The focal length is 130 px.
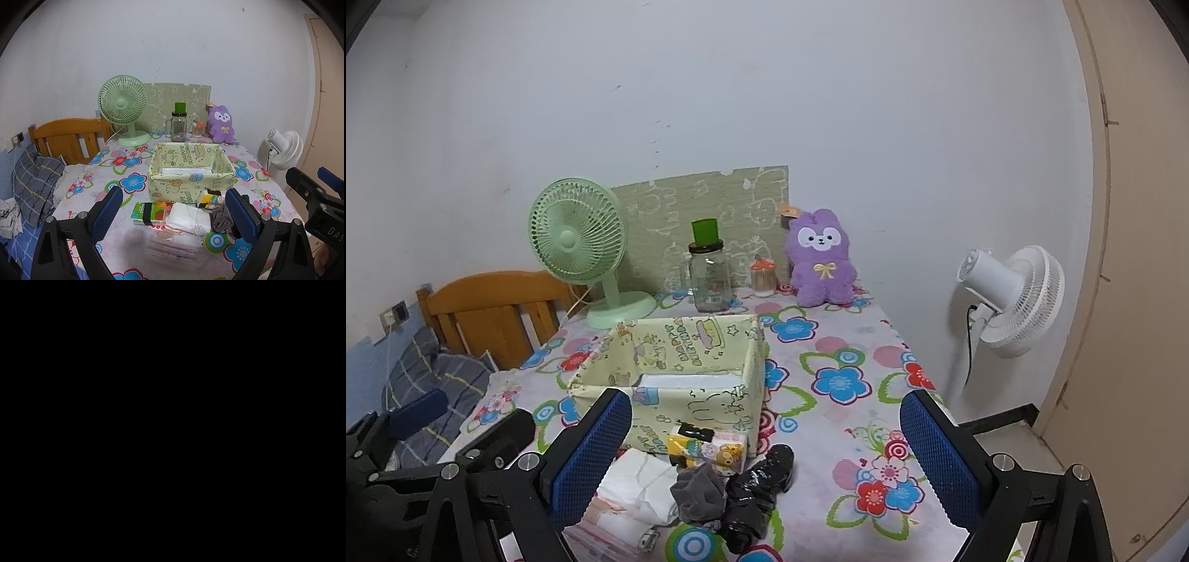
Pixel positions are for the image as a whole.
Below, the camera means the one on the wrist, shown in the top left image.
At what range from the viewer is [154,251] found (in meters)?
0.187

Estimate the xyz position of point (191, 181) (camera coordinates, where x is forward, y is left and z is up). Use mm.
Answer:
(274, -38, -64)

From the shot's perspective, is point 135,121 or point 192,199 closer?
point 192,199

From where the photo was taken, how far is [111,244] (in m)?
0.201

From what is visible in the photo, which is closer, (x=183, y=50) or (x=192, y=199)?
(x=192, y=199)

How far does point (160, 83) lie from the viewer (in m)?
0.650

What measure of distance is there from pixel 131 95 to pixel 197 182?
0.400 m

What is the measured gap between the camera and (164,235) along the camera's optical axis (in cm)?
21.8

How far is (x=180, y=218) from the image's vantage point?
243 millimetres

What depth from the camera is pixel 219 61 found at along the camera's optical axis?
0.592 metres

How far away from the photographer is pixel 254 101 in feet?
2.279

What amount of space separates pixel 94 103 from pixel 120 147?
36.3cm

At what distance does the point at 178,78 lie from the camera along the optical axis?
0.642 meters

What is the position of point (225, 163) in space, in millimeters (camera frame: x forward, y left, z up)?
(329, -135, -33)

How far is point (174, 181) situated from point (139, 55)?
2.216 ft

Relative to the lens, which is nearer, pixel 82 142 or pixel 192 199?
pixel 192 199

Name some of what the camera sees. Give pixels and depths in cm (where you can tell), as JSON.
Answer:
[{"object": "yellow cartoon tissue pack", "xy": [209, 199], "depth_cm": 26.8}, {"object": "checked pillow", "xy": [34, 180]}, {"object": "small pot", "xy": [196, 130], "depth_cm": 69.7}, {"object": "clear packet", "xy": [174, 243]}, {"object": "wooden headboard", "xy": [66, 137], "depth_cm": 72.1}, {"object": "green-orange tissue pack", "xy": [149, 213], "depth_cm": 25.6}]

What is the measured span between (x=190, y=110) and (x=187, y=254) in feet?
2.252
